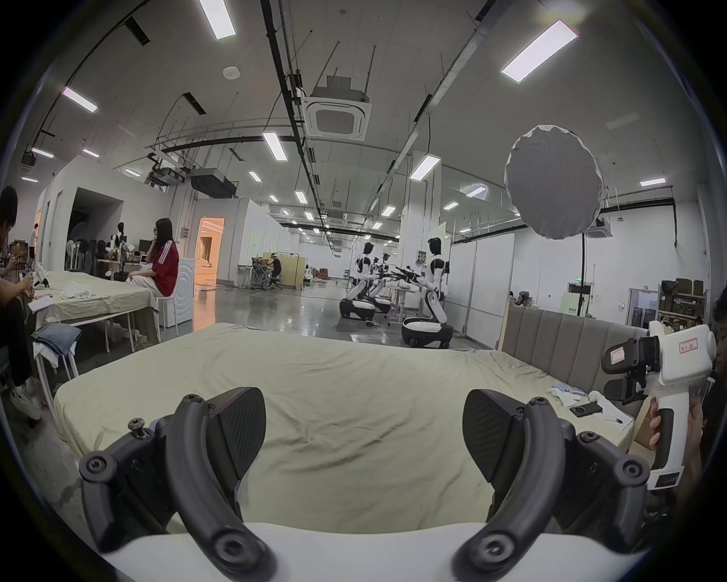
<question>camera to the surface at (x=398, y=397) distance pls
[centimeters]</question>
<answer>Its depth is about 67 cm.</answer>
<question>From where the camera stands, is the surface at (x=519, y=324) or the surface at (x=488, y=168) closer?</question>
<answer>The surface at (x=519, y=324) is closest.</answer>
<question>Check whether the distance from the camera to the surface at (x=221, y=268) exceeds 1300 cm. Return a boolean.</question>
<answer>false</answer>
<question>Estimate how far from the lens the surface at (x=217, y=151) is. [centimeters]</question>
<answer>The surface at (x=217, y=151) sits about 553 cm away.</answer>
